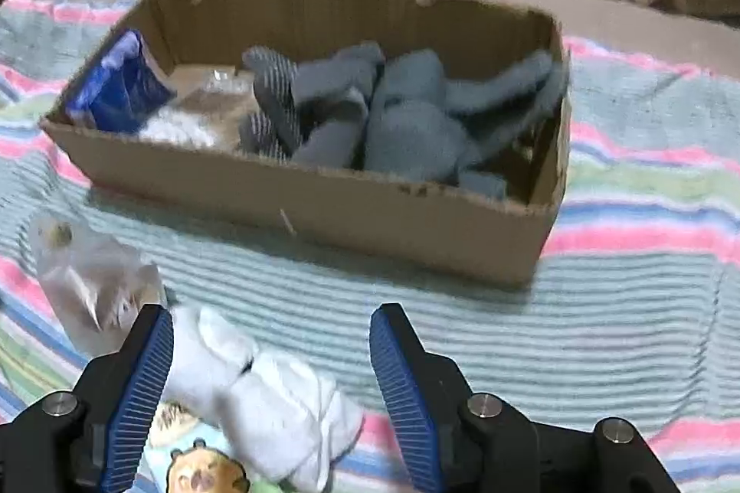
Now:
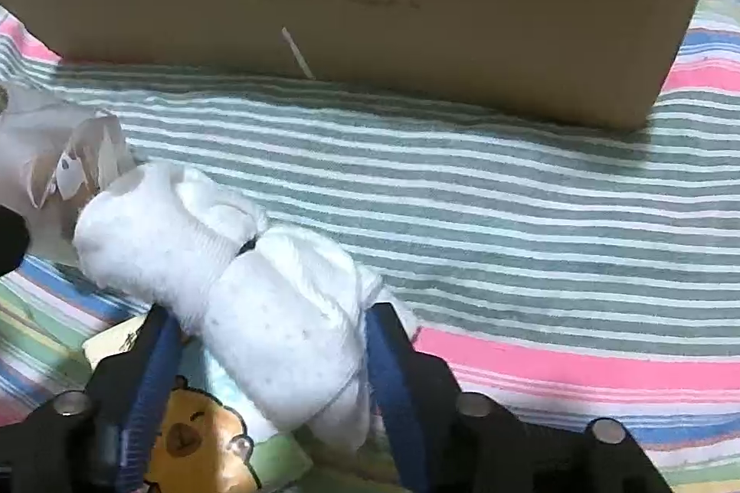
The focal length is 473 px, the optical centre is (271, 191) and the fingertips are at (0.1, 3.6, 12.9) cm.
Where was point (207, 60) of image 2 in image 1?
[218, 212]
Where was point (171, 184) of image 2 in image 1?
[196, 323]
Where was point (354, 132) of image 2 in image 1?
[322, 283]
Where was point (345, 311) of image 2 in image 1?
[310, 409]
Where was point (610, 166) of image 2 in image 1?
[498, 310]
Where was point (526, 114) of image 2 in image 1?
[443, 272]
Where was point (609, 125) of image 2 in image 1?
[501, 282]
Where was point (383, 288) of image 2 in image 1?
[336, 390]
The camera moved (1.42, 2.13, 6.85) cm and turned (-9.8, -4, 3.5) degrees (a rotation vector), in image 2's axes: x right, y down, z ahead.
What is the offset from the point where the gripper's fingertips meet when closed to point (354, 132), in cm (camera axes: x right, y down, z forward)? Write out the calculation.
In image 1: (322, 283)
Lens distortion: small
Corrected for the turn = (322, 283) rotated by (9.8, 4, -3.5) degrees = (358, 197)
Parallax in y = 197 − 132 = 65 px
Pixels from centre = 197 − 191 = 6 px
Depth = (focal length × move down − pixels from centre × move ahead) ÷ parallax = (473 × 2.13 − 6 × 6.85) ÷ 65 = (1007.49 − 41.1) ÷ 65 = 966.39 ÷ 65 = 14.9 cm
Right of the camera = (x − centre x) × depth ÷ focal length = (354 − 271) × 14.9 ÷ 473 = 2.6 cm
Down from the camera = (y − centre y) × depth ÷ focal length = (132 − 191) × 14.9 ÷ 473 = -1.9 cm
From the fingertips = (right, down, depth) − fingertips = (2.6, -1.9, 14.9) − (0.1, 3.6, 12.9) = (2.5, -5.5, 2.0) cm
Is that point where the fingertips would close? no
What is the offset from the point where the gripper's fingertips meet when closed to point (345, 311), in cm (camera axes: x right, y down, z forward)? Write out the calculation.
In image 1: (310, 409)
Lens distortion: too large to triangulate
Depth by eye ≈ 10.8 cm
Right of the camera = (x − centre x) × depth ÷ focal length = (345 − 271) × 10.8 ÷ 473 = 1.7 cm
Down from the camera = (y − centre y) × depth ÷ focal length = (311 − 191) × 10.8 ÷ 473 = 2.7 cm
From the fingertips = (right, down, depth) − fingertips = (1.7, 2.7, 10.8) − (0.1, 3.6, 12.9) = (1.6, -0.9, -2.1) cm
Is that point where the fingertips would close? maybe
